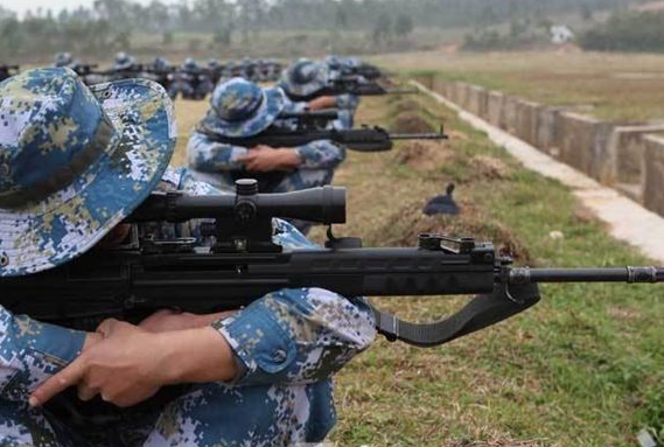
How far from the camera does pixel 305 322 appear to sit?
2209 mm

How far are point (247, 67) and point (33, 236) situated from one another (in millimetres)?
26797

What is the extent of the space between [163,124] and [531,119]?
1627 centimetres

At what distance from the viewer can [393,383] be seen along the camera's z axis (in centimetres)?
468

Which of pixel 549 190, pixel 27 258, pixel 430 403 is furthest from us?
pixel 549 190

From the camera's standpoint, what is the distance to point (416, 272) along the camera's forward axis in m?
2.31

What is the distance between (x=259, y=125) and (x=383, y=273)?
3.97 meters

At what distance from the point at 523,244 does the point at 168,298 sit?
571 cm

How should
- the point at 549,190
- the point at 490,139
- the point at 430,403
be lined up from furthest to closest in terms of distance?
the point at 490,139 > the point at 549,190 > the point at 430,403

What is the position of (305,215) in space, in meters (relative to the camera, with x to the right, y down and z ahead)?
(-0.06, -0.02, 2.25)

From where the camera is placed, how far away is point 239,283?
2.27m

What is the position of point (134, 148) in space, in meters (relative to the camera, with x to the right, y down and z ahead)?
(-0.46, -0.17, 2.25)

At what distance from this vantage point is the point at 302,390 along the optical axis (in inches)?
97.6

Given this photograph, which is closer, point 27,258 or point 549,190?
point 27,258

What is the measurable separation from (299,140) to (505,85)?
2756 centimetres

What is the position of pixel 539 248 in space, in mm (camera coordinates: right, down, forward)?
(1672, 197, 7958)

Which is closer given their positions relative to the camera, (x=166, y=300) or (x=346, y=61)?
(x=166, y=300)

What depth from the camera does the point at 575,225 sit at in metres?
9.19

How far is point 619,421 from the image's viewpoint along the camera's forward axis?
441 centimetres

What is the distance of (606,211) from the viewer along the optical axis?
33.9 ft

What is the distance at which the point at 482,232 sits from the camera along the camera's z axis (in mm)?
7379

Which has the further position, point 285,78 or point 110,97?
point 285,78

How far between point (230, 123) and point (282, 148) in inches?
15.6
